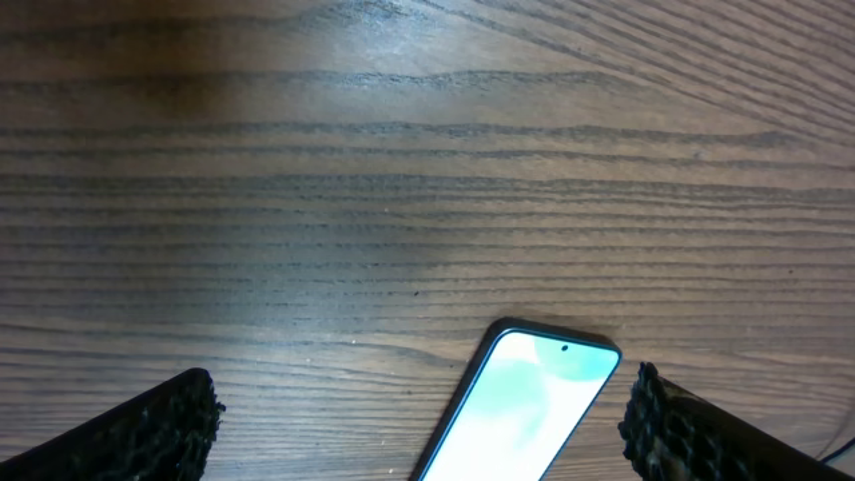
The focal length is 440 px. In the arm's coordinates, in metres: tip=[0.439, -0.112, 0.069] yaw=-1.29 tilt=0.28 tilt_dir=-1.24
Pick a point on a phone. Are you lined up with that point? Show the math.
Phone: pixel (541, 368)
Spot straight below the gripper: (370, 247)
Error right in the image ≈ 0.076 m
Error up in the image ≈ -0.069 m
Image right, in the arm's axes = (cos(yaw), sin(yaw)) = (cos(-1.29), sin(-1.29)) = (0.277, -0.961)
Image up, in the arm's axes = (-sin(yaw), cos(yaw)) = (0.961, 0.277)
Move = error right × image right + error up × image up = 0.076 × (0.277, -0.961) + (-0.069) × (0.961, 0.277) = (-0.045, -0.092) m
Target = tip + move = (0.439, -0.112) + (-0.045, -0.092) = (0.394, -0.204) m
Distance to move = √((-0.045)² + (-0.092)²) = 0.102 m
Lined up (within 0.02 m)? 0.102 ≥ 0.02, so no
